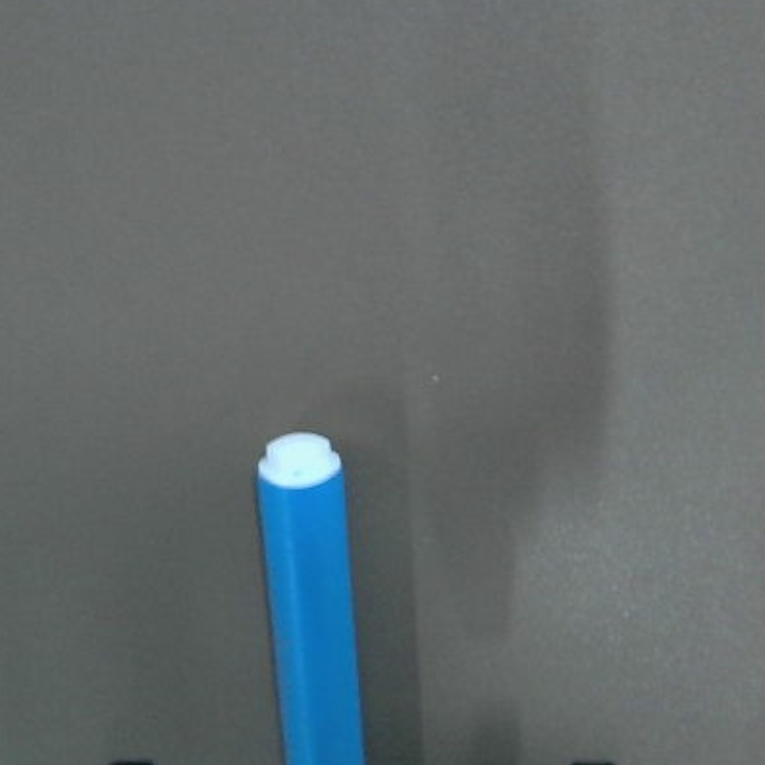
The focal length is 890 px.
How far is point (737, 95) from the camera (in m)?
0.155
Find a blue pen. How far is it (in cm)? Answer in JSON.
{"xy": [301, 467], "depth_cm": 16.4}
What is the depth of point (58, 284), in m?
0.174
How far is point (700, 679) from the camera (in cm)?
17.8
